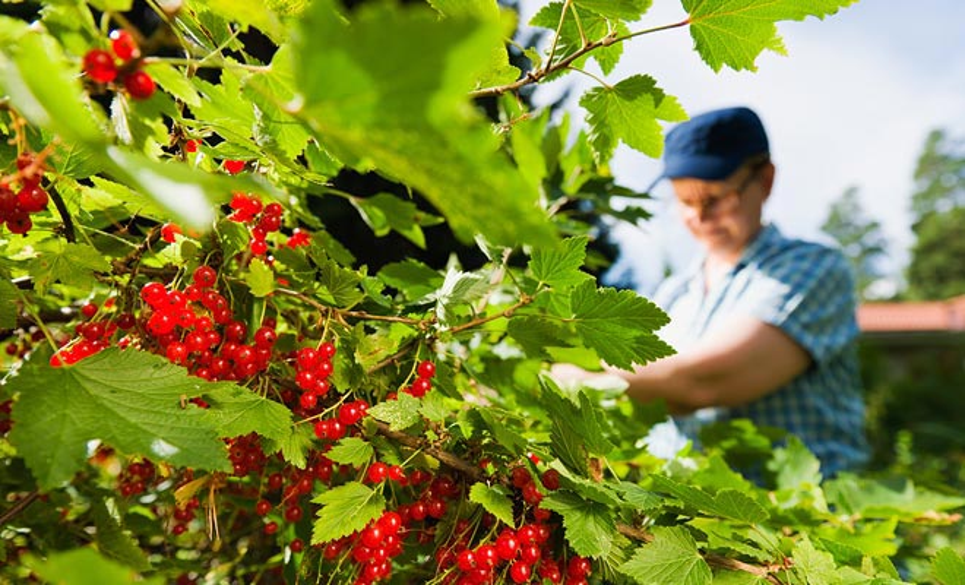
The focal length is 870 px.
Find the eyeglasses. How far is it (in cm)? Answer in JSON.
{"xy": [724, 196], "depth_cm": 165.5}
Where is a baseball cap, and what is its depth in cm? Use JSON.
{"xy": [714, 144], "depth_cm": 161.3}
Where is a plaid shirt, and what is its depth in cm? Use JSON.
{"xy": [806, 319], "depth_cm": 145.1}
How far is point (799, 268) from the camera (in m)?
1.47
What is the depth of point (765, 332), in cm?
144.0
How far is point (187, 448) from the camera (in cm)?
61.6
